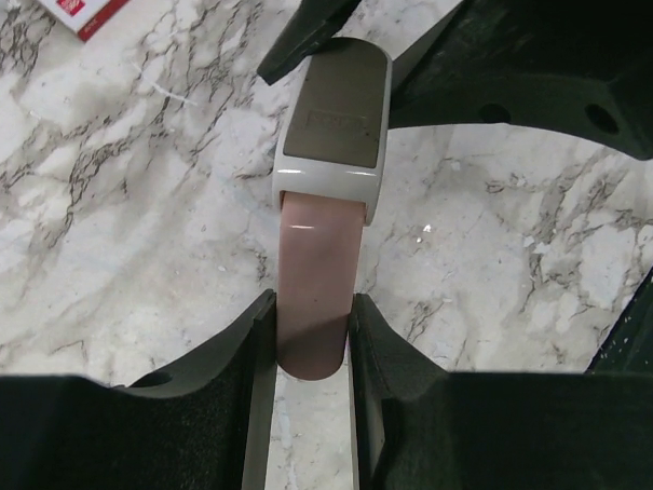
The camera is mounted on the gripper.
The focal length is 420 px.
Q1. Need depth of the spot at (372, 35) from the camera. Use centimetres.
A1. 25.5 cm

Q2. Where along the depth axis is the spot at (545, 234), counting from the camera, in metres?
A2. 0.268 m

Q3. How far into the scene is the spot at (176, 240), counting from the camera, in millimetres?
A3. 229 mm

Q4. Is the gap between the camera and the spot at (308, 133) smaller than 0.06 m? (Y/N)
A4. N

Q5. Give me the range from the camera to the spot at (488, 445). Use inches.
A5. 1.2 in

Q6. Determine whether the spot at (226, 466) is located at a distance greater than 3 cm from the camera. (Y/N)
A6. Y

